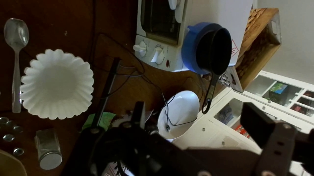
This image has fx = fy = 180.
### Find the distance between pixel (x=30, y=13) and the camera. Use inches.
14.4 in

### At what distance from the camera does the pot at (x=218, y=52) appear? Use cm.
39.1 cm

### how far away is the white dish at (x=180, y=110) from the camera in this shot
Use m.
0.747 m

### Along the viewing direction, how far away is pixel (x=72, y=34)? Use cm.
42.4 cm

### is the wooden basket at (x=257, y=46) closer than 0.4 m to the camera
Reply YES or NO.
NO

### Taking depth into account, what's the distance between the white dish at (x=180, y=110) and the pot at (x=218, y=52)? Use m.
0.397 m

